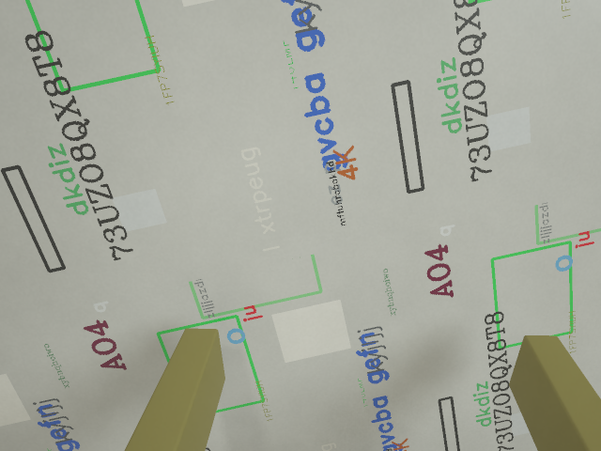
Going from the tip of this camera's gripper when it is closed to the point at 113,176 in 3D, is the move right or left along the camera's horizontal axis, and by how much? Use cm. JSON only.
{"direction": "left", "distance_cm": 6.2}

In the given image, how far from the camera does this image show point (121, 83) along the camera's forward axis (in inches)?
3.89

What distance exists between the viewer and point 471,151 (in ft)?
0.34

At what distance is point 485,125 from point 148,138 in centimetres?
8.1

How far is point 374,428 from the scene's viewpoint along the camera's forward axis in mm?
131

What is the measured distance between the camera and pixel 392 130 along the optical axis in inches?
4.03

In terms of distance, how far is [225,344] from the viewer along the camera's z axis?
12.0cm

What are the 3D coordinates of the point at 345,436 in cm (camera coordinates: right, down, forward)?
(1.4, 6.5, 13.2)

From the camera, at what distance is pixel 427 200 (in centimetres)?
10.8

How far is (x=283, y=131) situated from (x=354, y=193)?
2.3cm

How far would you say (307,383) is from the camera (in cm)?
12.5

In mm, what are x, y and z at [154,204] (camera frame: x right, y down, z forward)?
(-36, -5, 108)

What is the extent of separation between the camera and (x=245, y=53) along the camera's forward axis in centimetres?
9.7

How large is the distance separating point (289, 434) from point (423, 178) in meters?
0.09

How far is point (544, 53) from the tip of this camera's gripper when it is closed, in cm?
8.5

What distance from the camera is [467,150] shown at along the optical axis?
0.10m

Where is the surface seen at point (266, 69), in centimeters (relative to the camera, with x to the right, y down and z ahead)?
(-0.8, -3.6, 9.8)

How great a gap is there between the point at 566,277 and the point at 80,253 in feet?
0.43

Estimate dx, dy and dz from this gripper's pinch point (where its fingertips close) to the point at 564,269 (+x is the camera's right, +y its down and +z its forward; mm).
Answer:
(57, -21, 10)

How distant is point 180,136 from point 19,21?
0.04 metres

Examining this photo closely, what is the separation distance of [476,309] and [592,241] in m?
0.04
